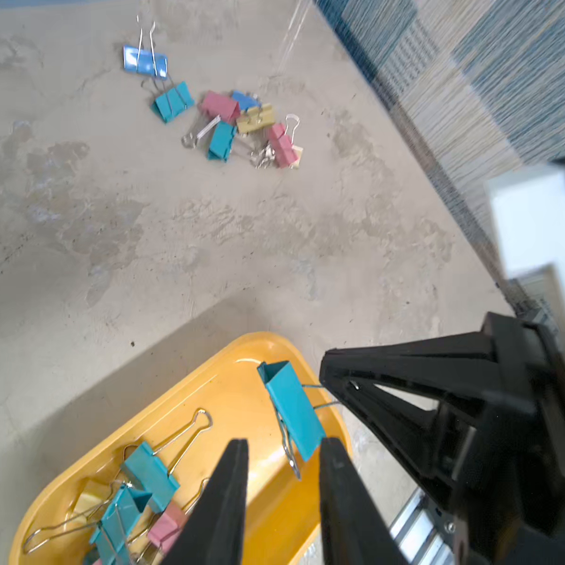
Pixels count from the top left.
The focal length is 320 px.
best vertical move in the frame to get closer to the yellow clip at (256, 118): up
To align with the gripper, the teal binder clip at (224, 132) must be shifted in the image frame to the right.
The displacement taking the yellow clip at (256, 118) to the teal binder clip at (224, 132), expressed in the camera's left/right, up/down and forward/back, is 0.040 metres to the left, 0.019 metres down and 0.006 metres back.
